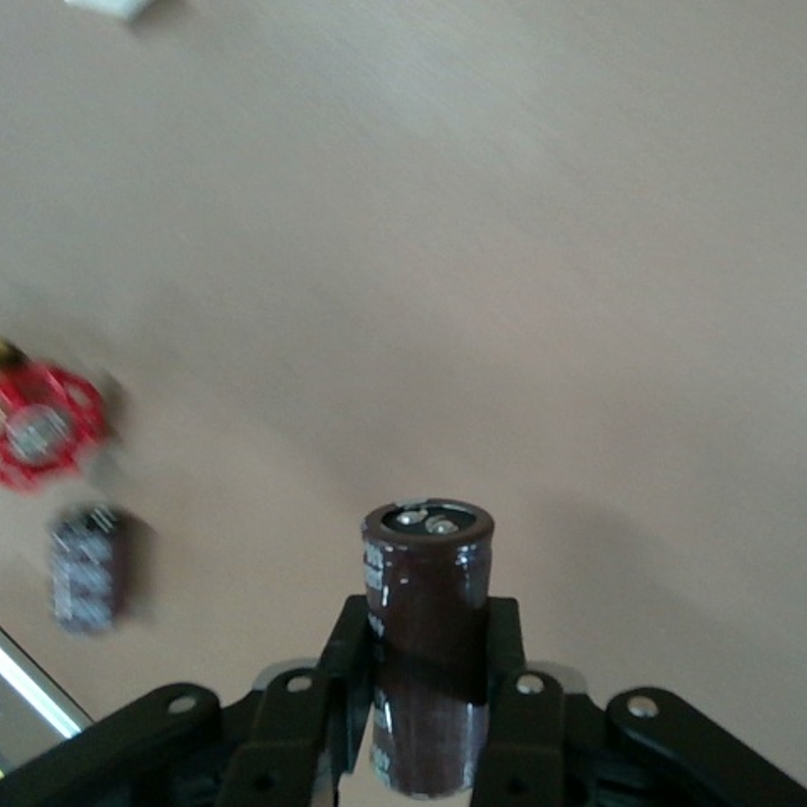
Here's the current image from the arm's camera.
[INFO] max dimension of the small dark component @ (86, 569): 0.054 metres.
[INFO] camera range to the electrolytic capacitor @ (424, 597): 0.138 metres.
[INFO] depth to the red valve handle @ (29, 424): 0.242 metres.
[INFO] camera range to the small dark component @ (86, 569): 0.266 metres.
